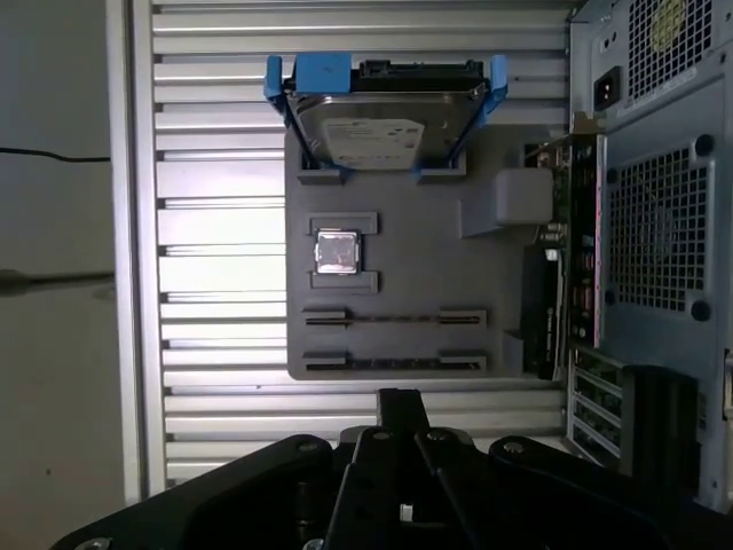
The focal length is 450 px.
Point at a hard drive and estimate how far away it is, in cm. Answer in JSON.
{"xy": [385, 131], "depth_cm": 26.7}
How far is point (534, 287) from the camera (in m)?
0.319
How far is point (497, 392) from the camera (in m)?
0.381
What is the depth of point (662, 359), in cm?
25.3
